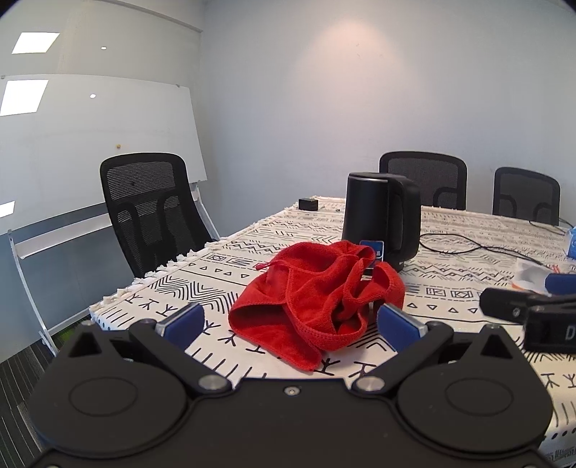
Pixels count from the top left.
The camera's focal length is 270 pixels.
(1) How far from the camera would you say the crumpled red cloth @ [317, 299] is, in meters? Format: JSON
Solution: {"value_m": 0.297}
(2) Of the point at [275, 76] and the point at [233, 349], which is a longer way from the camera? Format: JSON
Solution: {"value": "point at [275, 76]"}
(3) Along the optical axis, what's the offset from the point at [156, 382] to the point at [224, 94], in meters? Format: JSON
Solution: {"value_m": 2.083}
(4) I want to know how far the point at [218, 148] is from the camera. (in meters) Format: JSON
Solution: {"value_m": 2.288}
(5) Please tell me the depth of the point at [430, 35] as seen from the camera. (in meters) Format: JSON
Solution: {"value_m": 1.416}
(6) Using depth, how far is the crumpled red cloth @ [317, 299] from the point at [430, 35], in meters? Format: JSON
Solution: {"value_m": 2.215}
